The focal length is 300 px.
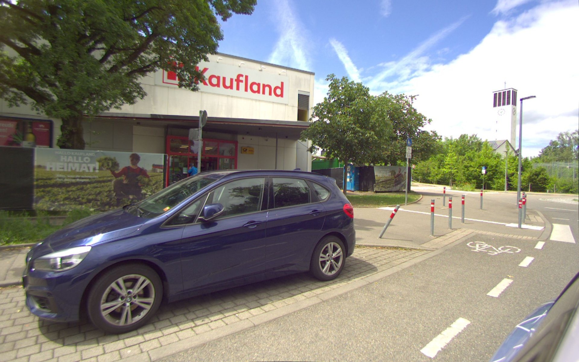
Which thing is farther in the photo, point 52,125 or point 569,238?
point 52,125

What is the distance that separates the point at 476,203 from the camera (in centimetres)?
1528

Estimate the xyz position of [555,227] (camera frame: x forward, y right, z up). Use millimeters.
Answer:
(9262, 8350, -1480)

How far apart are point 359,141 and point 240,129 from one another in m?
9.57

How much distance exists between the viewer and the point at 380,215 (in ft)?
36.0

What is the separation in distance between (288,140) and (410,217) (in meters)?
16.8

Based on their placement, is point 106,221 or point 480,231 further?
point 480,231

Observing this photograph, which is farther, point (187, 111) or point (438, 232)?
point (187, 111)

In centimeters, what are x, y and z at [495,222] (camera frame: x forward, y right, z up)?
(988, 694, -144)

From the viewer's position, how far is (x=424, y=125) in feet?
78.5

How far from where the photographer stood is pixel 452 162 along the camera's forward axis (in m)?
48.7

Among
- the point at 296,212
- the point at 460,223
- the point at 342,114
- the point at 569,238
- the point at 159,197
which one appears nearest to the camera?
the point at 296,212

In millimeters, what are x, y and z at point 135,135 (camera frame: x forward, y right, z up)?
(21213, -10613, 2881)

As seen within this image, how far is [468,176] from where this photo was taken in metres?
44.4

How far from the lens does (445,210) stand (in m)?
12.5

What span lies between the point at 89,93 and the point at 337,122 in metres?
11.0

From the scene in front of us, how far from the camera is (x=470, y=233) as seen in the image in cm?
814

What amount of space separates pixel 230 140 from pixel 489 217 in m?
16.5

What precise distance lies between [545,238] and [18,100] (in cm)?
2189

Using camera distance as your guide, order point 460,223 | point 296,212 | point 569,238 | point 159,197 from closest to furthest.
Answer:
point 296,212 → point 159,197 → point 569,238 → point 460,223

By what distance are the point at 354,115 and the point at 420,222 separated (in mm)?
6993

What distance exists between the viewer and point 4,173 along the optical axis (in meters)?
8.50

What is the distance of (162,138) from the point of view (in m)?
21.9
